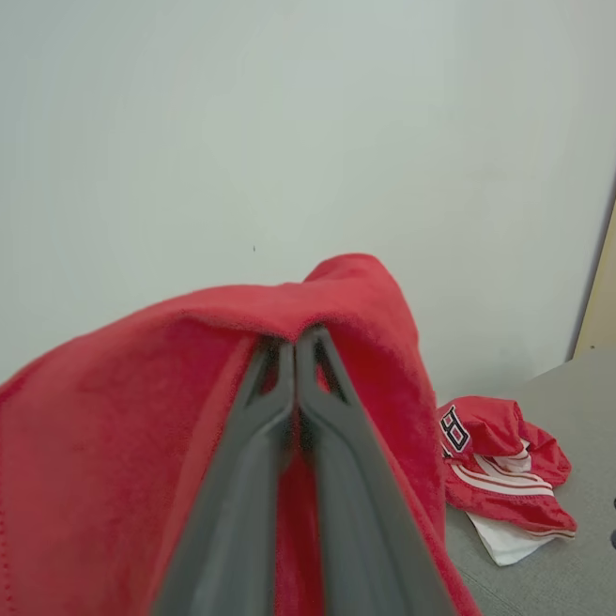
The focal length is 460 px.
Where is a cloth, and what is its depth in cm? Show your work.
Pixel: (505, 464)
Opposite edges: (499, 399), (516, 561)
Apparent size = sqrt((516 - 499)**2 + (561 - 399)**2) = 163 px
True size ~ 18.2 cm
Distance = focal length * true size / apparent size = 460 * 18.2 / 163 = 51.4 cm
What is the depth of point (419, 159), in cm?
86.4
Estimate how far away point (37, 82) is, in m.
0.464
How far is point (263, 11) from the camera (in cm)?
59.5
